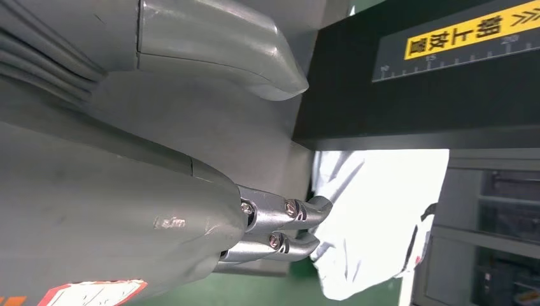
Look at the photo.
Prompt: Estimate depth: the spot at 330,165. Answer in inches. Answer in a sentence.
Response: The camera sees the spot at 330,165 at a depth of 13.6 inches.

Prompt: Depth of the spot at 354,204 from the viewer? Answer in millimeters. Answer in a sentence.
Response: From where the picture was taken, the spot at 354,204 is about 340 millimeters away.

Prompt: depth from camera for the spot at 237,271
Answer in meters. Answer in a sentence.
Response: The estimated depth of the spot at 237,271 from the camera is 0.294 meters.

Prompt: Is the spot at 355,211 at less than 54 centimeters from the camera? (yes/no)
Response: Yes.

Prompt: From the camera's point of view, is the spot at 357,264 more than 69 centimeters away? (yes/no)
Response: No.

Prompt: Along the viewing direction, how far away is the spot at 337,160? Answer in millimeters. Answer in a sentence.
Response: The z-distance from the camera to the spot at 337,160 is 343 millimeters.

